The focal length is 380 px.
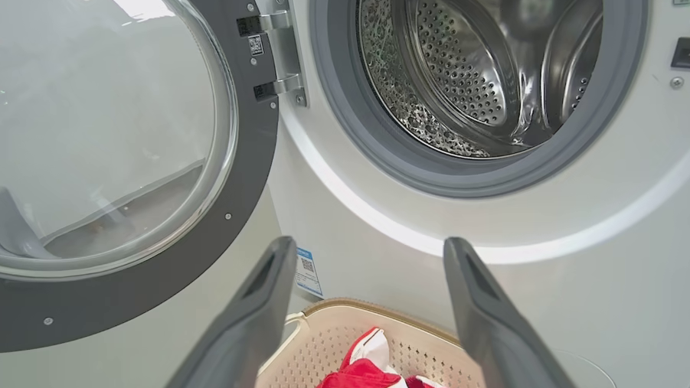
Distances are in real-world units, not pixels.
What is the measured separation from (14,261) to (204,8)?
0.272m

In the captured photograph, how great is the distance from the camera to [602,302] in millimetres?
349

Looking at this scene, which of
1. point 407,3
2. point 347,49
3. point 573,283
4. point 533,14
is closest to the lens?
point 573,283

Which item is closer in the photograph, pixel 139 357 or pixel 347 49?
pixel 347 49

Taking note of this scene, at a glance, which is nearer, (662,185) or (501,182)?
(662,185)

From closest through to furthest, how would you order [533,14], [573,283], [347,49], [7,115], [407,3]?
[7,115] → [573,283] → [347,49] → [533,14] → [407,3]

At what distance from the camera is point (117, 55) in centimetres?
30.0

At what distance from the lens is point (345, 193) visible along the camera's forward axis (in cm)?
50.2

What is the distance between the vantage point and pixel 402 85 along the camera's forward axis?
0.729 m

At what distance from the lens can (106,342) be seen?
26.05 inches

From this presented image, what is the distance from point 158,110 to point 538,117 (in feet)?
1.953

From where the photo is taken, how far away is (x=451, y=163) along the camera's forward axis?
1.412ft

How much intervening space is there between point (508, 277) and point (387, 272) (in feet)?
0.532

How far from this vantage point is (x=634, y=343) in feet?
1.141

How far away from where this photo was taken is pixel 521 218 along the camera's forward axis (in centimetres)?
37.9

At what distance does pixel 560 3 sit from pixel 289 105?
1.427 ft

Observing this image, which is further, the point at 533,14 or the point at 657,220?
the point at 533,14

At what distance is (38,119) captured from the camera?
0.930 ft

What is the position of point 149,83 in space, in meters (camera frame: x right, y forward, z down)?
(-0.157, 0.317, -0.089)

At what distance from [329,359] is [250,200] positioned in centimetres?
24.8

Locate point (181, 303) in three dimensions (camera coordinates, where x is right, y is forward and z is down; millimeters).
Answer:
(-328, 733, 218)

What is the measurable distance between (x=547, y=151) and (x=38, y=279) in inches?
17.50

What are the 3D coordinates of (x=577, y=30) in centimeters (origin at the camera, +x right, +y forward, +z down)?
(34.3, 56.9, -24.1)
